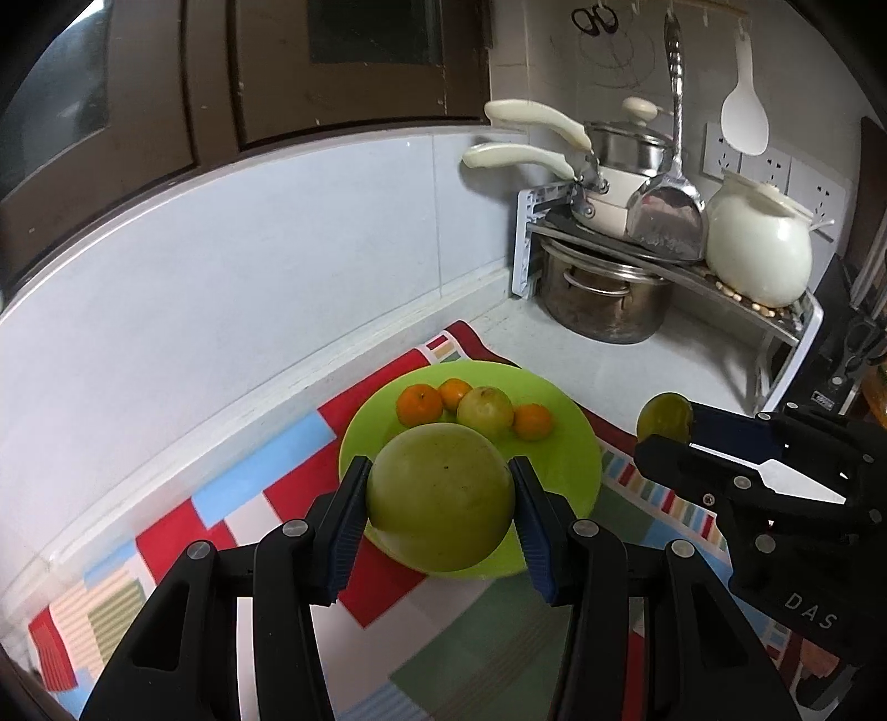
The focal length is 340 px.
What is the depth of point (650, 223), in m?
0.296
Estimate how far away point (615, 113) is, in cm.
32.6
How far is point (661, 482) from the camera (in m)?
0.103
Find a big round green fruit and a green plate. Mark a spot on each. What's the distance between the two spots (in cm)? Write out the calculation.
Big round green fruit: pixel (485, 409), depth ≈ 26.9 cm
Green plate: pixel (565, 461), depth ≈ 26.9 cm
Gap across the image ≈ 8.4 cm
Depth gap = 26.9 - 26.9 = 0.0 cm
Total distance = √(gap across the image² + depth gap²) = √(8.4² + 0.0²) = 8.4 cm
